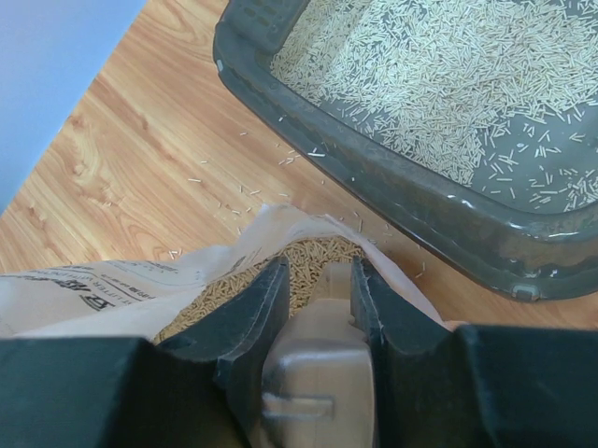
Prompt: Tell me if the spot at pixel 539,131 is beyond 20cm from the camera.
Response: yes

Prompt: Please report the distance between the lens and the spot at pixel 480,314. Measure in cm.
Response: 29cm

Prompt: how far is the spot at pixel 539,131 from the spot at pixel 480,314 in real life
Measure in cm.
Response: 14cm

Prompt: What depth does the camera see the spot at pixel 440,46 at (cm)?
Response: 32cm

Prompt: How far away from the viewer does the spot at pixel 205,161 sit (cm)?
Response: 41cm

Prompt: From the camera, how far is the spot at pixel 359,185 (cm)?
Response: 26cm

